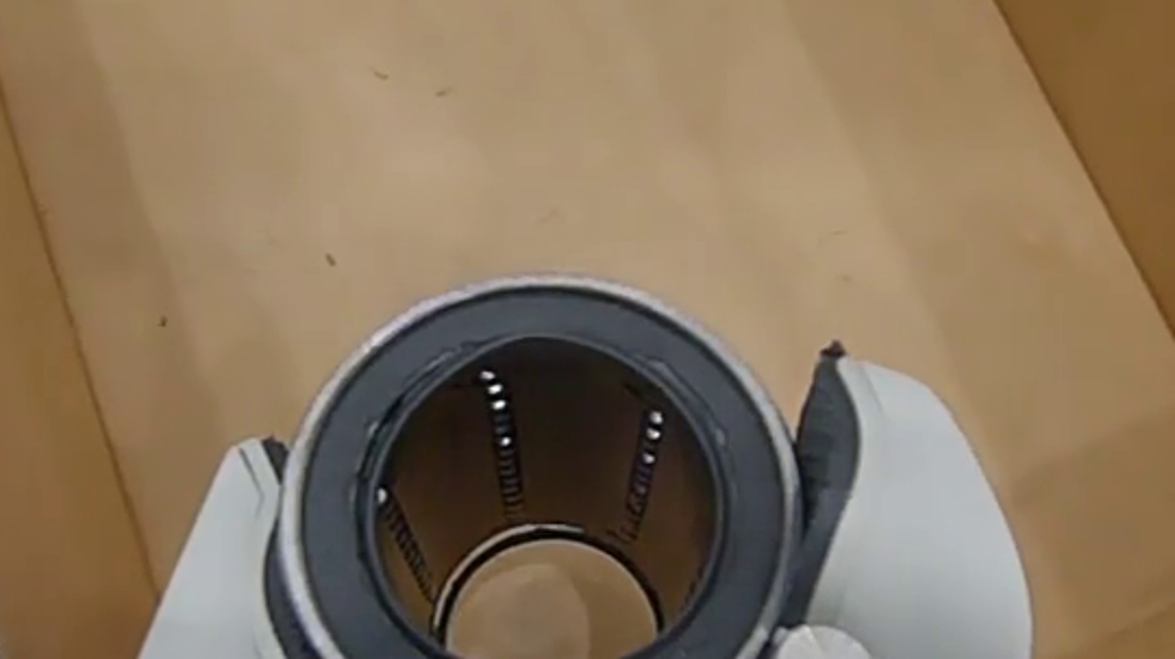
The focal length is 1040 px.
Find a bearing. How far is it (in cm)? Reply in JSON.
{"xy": [325, 564], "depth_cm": 10.5}
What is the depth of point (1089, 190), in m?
0.209
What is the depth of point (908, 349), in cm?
20.2
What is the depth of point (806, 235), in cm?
20.6
